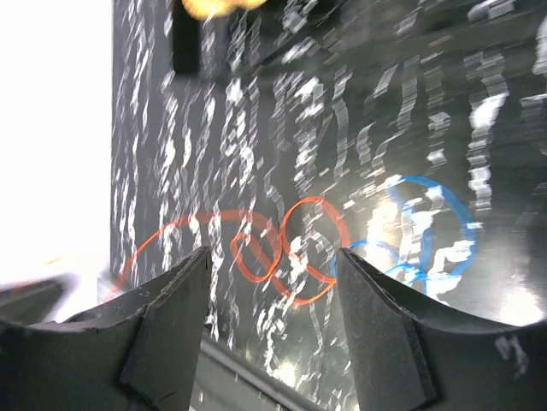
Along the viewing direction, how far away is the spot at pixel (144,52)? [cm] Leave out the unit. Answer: 62
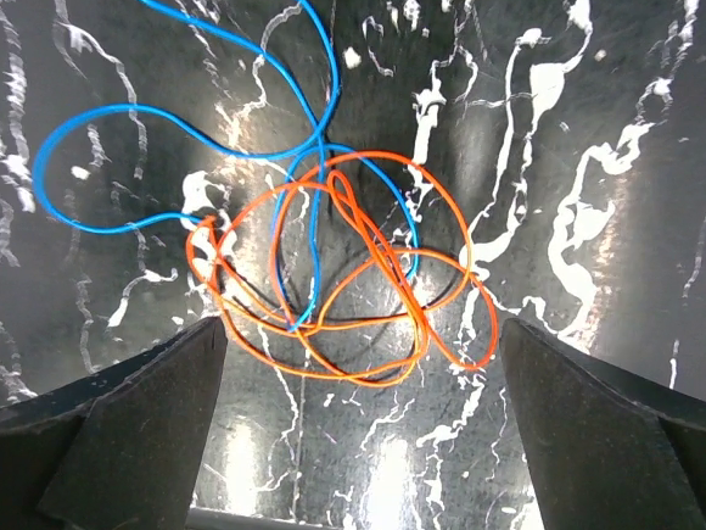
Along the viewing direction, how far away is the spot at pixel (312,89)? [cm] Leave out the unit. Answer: 20
